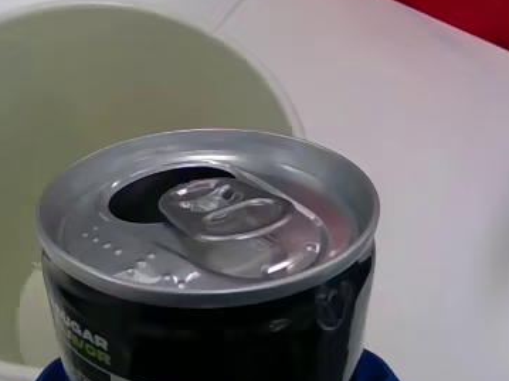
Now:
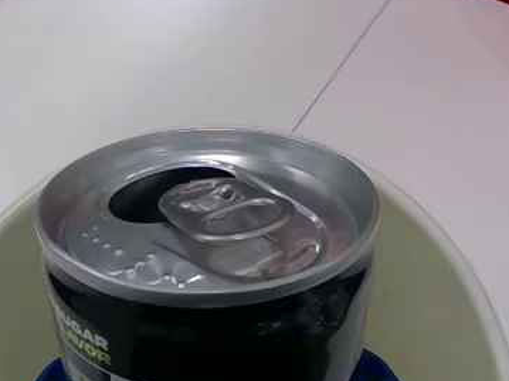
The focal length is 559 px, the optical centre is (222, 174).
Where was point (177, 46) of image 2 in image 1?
out of view
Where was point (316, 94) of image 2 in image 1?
hidden
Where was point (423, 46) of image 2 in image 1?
[291, 12]
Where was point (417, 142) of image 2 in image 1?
[283, 85]
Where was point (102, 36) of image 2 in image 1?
out of view
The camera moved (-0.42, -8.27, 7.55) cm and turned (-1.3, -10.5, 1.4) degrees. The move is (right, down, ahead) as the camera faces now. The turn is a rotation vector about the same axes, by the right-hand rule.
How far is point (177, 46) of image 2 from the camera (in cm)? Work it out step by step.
Same point in image 1: out of view, so can't triangulate
Depth ≈ 57.2 cm
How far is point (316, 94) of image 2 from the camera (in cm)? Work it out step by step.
Same point in image 1: hidden, so can't triangulate
Depth ≈ 53.0 cm
